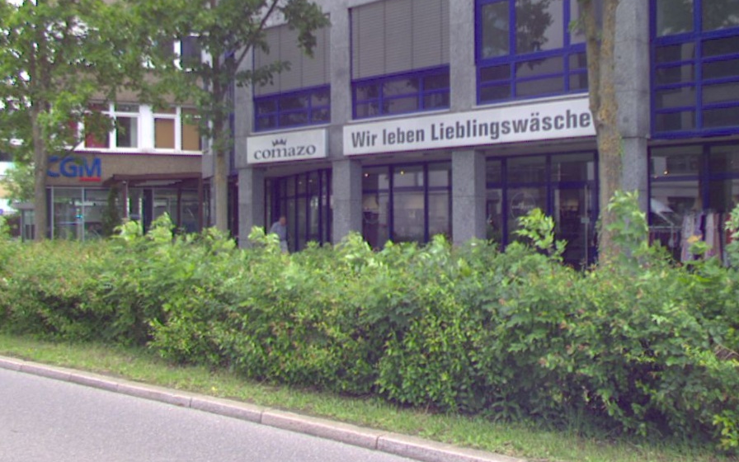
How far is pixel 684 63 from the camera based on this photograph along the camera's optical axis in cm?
1533

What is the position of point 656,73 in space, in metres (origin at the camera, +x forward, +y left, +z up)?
(15.73, -5.54, 2.95)

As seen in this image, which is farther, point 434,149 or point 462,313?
point 434,149

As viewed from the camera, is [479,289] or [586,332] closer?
[586,332]

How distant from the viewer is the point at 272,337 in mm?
7409

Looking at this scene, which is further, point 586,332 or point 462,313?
point 462,313

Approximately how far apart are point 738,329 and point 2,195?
6505 centimetres

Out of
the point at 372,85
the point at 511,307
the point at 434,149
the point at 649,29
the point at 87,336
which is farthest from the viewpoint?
the point at 372,85

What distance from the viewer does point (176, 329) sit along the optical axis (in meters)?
8.30

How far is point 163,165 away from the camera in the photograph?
109 feet

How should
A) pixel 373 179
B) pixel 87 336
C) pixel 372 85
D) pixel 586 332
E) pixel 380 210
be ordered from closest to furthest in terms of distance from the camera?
pixel 586 332 → pixel 87 336 → pixel 372 85 → pixel 373 179 → pixel 380 210

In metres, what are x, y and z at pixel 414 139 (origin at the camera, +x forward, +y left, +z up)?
(18.68, -1.03, 2.01)

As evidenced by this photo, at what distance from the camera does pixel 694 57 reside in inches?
601

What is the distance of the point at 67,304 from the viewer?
10049 millimetres

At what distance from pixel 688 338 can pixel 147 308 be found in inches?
239

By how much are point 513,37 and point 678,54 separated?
3.44 meters

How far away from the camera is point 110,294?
9354mm

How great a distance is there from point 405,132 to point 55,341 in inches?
414

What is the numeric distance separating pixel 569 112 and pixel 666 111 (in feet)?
5.92

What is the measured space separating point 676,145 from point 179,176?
2147 centimetres

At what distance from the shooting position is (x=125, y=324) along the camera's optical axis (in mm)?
9147

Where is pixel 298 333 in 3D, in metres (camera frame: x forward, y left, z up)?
(7.14, 0.61, -0.86)

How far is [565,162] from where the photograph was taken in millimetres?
19713
